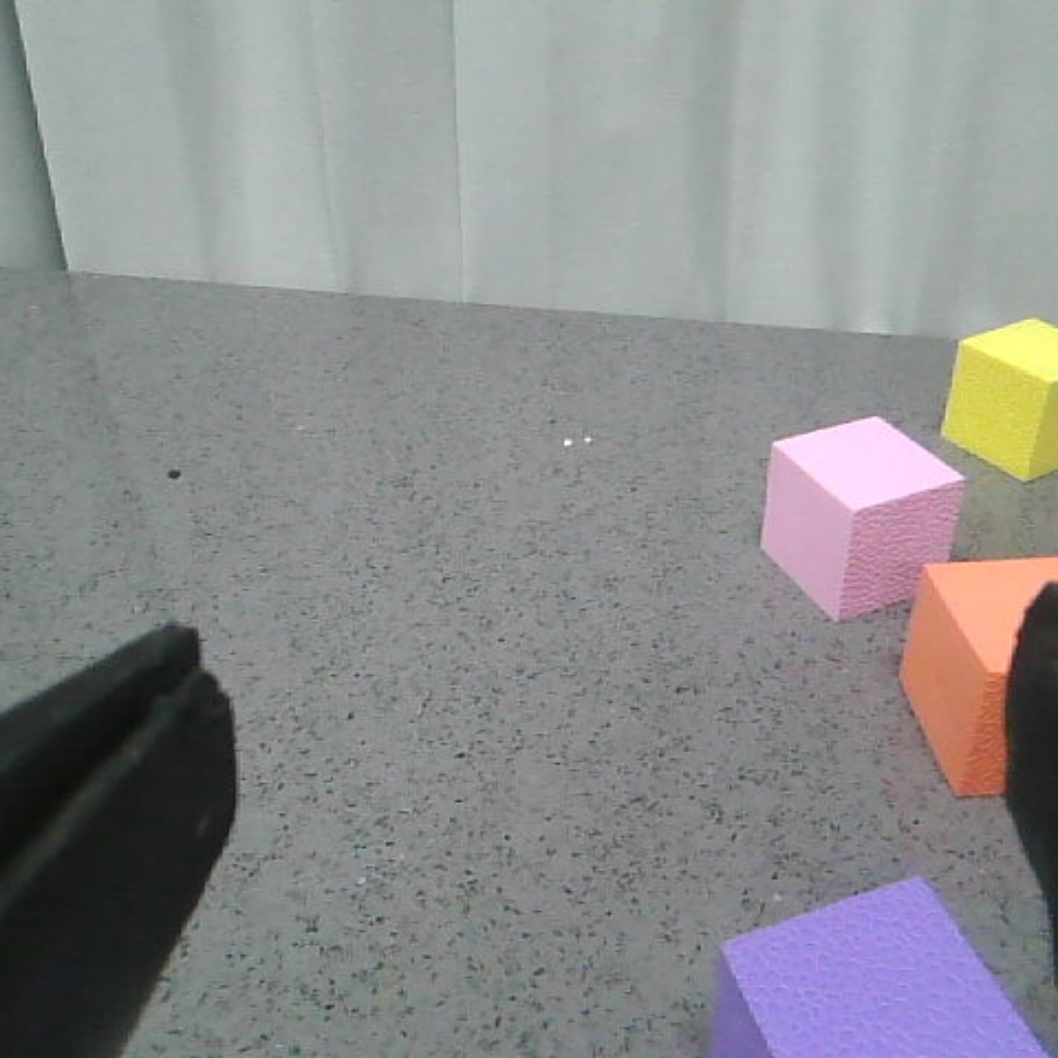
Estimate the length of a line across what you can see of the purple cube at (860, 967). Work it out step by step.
Real size ≈ 6.5 cm
Edges: (719, 967), (984, 967)
Size in pixels = 984 − 719 = 265 px
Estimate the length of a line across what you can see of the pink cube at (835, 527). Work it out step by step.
Real size ≈ 8.0 cm
Edges: (792, 574), (914, 444)
Size in pixels = √((914 − 792)² + (574 − 444)²) = 178 px
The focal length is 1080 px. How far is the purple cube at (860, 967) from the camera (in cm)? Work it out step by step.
Distance = focal length × real size / size in pixels = 1080 × 6.5 / 265 = 26.5 cm
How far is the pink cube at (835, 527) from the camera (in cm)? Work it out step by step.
Distance = focal length × real size / size in pixels = 1080 × 8.0 / 178 = 48.5 cm
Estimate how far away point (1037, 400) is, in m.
0.554
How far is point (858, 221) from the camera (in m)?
0.706
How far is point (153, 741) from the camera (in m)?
0.080
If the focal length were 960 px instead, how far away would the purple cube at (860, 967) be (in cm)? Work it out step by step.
Distance = focal length × real size / size in pixels = 960 × 6.5 / 265 = 23.5 cm
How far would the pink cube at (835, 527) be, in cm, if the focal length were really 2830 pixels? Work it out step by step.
Distance = focal length × real size / size in pixels = 2830 × 8.0 / 178 = 127.2 cm
